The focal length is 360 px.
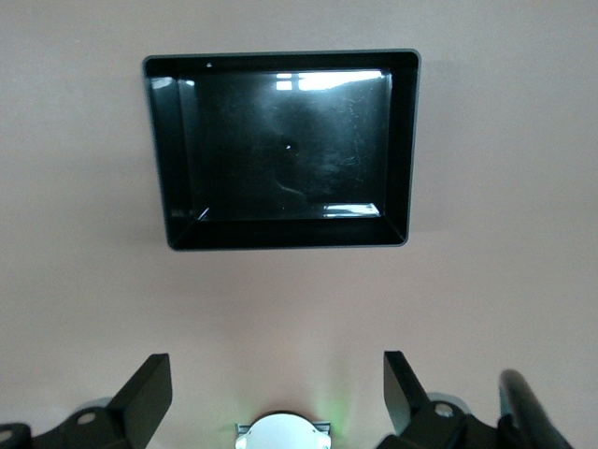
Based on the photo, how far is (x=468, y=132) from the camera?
53.6 cm

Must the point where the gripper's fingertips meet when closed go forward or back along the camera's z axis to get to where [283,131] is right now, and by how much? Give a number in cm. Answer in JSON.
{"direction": "forward", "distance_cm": 37.4}

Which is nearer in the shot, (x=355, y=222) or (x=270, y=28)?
(x=270, y=28)

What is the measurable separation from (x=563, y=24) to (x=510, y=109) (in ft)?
0.40

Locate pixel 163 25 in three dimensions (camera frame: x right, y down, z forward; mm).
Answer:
(-189, -275, 492)

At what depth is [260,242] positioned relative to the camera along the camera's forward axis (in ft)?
1.64

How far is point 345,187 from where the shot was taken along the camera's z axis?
0.57 meters

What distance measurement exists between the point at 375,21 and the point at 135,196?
17.30 inches

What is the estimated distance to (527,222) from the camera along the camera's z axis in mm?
579

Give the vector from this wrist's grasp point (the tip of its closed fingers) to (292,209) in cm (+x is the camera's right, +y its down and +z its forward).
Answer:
(-0.3, -8.7, 41.3)

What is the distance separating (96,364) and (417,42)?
2.514 feet

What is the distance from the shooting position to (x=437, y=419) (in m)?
0.10

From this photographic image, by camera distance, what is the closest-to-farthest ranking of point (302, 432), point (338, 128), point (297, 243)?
1. point (297, 243)
2. point (338, 128)
3. point (302, 432)

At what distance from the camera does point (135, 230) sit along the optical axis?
0.59 meters

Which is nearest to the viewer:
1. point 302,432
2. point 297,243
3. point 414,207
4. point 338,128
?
point 297,243

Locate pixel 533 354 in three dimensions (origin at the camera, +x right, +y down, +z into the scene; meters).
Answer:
(0.427, 0.236, 0.660)

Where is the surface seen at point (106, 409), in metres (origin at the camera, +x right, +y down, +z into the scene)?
(-0.061, 0.057, 0.111)

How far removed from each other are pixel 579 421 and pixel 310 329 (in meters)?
0.57

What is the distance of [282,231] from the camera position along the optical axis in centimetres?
53.5

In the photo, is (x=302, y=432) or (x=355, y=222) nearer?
(x=355, y=222)

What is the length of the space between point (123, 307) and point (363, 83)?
0.54 meters

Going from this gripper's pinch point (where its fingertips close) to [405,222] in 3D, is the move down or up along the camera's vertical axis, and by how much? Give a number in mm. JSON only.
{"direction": "up", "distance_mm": 65}

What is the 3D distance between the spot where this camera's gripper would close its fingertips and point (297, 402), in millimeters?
603

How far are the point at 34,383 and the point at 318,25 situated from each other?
807 millimetres

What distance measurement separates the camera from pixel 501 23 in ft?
1.60

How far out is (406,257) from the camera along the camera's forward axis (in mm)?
601

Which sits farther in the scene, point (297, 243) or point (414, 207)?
point (414, 207)
